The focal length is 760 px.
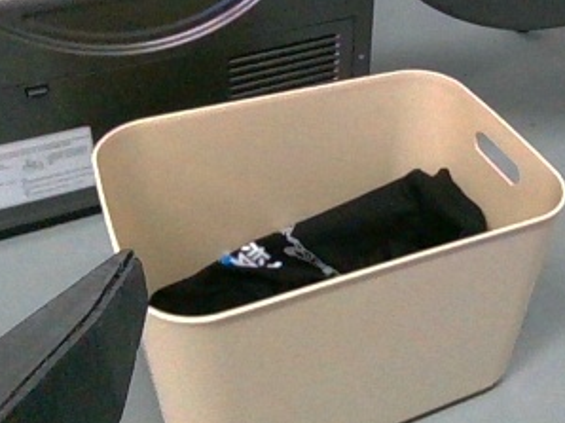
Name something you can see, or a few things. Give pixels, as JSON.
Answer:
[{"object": "black garment", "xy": [323, 243]}]

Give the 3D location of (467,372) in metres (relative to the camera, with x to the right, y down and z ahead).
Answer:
(0.169, 0.146, 0.688)

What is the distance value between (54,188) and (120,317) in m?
0.878

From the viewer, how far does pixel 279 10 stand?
2.989 feet

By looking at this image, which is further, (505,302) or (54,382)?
(505,302)

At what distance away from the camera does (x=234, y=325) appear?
52.9 centimetres

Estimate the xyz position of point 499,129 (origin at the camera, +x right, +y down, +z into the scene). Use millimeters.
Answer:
(215, -80, 727)

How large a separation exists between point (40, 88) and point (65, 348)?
83.3 centimetres

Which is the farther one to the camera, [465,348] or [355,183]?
[355,183]

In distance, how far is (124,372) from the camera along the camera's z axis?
100 mm

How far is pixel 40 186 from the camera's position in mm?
930

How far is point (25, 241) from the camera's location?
3.157 feet

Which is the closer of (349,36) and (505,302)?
(505,302)

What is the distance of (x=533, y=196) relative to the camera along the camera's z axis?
2.227 feet

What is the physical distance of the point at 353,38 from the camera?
965mm

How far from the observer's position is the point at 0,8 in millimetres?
809

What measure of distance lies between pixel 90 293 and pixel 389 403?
60.8cm

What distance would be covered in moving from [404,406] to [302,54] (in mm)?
466
